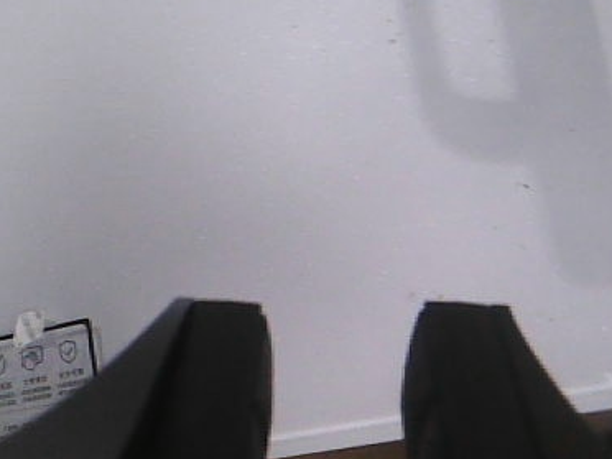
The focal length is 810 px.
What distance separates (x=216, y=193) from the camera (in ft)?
1.274

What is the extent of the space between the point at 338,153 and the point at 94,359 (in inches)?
6.06

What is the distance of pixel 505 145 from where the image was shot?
0.348 metres

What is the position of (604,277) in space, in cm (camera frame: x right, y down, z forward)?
(12.4, 2.0, 33.4)

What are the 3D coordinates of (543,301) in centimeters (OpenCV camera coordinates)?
(10.0, 3.0, 34.1)

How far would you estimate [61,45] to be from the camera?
419 mm

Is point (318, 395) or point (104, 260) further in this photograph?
point (104, 260)

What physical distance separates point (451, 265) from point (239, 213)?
0.337ft

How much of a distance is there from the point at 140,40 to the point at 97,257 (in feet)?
0.360

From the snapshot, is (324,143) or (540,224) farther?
(324,143)

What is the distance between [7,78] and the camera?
0.427 meters

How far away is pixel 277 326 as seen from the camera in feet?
1.235

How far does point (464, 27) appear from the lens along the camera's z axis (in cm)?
35.5

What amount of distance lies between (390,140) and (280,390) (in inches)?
4.88

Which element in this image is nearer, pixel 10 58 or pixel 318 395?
pixel 318 395

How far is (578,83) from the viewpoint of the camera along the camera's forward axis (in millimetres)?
339

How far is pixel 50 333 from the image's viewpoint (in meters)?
0.408

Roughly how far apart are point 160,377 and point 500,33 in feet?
0.961

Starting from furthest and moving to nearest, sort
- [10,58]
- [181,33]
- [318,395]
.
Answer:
1. [10,58]
2. [181,33]
3. [318,395]

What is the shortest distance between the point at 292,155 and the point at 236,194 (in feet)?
0.109

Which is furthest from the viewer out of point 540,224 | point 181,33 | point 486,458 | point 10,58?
point 10,58

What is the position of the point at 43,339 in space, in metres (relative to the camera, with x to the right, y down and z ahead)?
(-0.128, 0.053, 0.409)

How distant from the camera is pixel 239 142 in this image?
0.386 meters
